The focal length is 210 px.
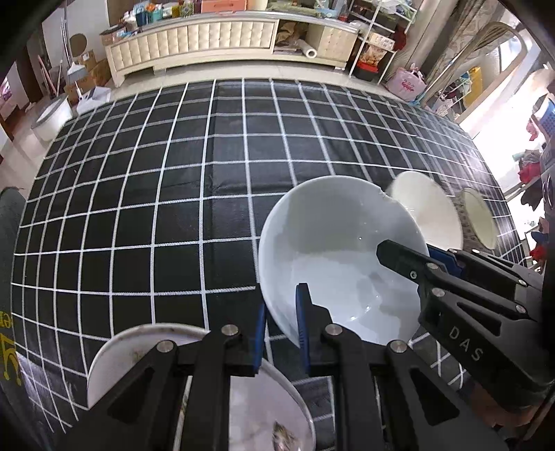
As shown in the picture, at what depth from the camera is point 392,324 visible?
115 mm

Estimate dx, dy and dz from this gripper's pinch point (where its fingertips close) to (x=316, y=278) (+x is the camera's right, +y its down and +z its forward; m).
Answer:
(0.024, -0.004, 0.008)

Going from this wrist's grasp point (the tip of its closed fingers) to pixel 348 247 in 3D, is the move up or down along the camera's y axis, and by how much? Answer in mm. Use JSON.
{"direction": "up", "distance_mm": 24}

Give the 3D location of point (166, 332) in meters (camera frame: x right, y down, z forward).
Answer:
(-0.077, 0.068, 0.118)

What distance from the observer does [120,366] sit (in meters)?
0.107

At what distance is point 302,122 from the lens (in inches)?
10.87

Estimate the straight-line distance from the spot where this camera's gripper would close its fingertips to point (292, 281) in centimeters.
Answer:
0.9

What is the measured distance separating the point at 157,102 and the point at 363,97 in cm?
39.0

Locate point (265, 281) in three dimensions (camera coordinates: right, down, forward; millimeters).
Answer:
(-7, 23, 98)

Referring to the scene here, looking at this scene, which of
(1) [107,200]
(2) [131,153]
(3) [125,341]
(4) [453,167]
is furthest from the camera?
(4) [453,167]

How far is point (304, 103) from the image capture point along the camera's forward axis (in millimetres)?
297

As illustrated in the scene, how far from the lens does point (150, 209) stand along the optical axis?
0.192 meters

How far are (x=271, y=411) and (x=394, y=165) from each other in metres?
0.334

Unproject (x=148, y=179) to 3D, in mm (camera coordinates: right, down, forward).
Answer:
(-149, -61, 204)

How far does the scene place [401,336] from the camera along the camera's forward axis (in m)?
0.103

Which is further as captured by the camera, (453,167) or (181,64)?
(181,64)

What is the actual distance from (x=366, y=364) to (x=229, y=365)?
4.7 centimetres

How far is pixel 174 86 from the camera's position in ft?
0.918

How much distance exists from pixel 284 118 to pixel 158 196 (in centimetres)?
20.1

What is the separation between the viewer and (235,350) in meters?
0.069

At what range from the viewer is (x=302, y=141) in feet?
0.853

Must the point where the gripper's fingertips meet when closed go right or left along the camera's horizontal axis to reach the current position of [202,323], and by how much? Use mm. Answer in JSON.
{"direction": "left", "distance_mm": 66}

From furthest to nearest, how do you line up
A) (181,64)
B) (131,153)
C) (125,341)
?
1. (181,64)
2. (131,153)
3. (125,341)

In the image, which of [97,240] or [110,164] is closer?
[97,240]

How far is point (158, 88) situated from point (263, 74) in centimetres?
106.2

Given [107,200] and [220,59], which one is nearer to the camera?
[107,200]

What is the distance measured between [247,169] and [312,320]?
18.6 centimetres
